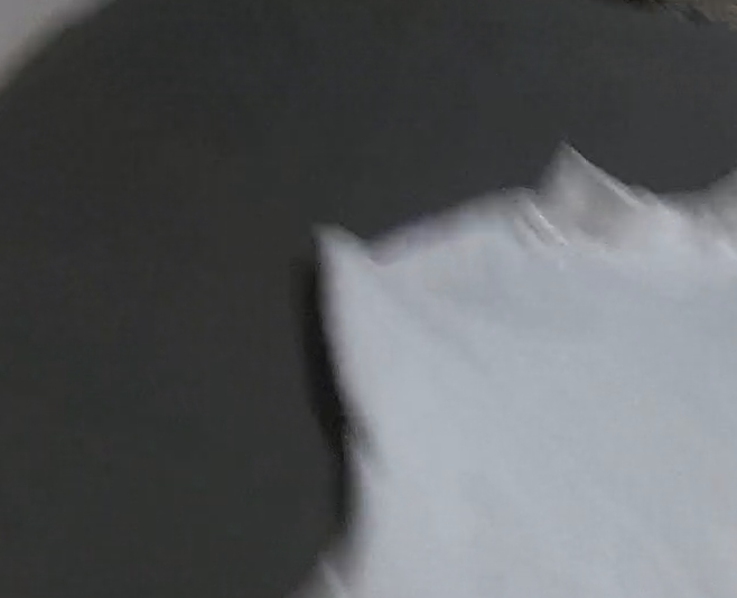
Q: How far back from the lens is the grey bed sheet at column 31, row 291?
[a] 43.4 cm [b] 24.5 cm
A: a
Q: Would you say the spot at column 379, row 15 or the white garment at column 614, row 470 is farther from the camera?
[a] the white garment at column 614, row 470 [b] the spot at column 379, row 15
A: b
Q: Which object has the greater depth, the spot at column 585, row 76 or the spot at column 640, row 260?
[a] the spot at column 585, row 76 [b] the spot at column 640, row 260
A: a
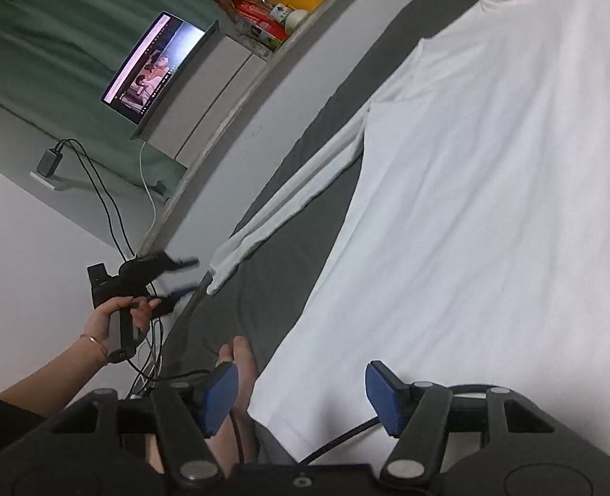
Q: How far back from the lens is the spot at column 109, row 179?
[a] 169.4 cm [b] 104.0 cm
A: b
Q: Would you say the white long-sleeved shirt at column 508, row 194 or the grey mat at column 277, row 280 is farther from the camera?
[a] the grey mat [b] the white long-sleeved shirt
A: a
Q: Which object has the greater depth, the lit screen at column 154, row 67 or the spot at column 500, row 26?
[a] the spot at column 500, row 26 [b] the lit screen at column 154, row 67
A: b
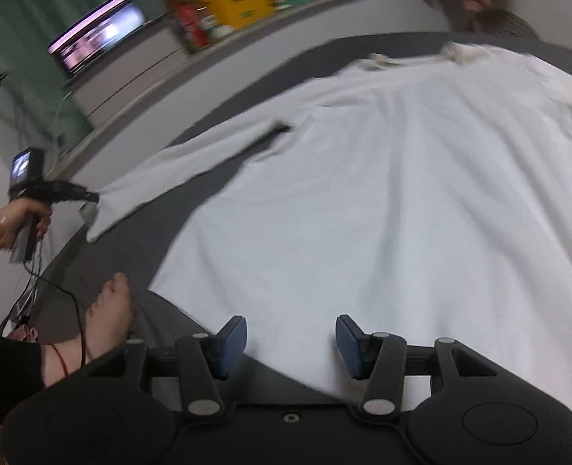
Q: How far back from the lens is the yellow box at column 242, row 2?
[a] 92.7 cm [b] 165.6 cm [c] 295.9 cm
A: a
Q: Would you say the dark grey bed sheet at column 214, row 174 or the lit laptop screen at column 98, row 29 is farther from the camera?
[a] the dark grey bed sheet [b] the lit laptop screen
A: b
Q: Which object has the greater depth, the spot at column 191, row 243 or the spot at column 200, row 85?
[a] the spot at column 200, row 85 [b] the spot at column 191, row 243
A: a
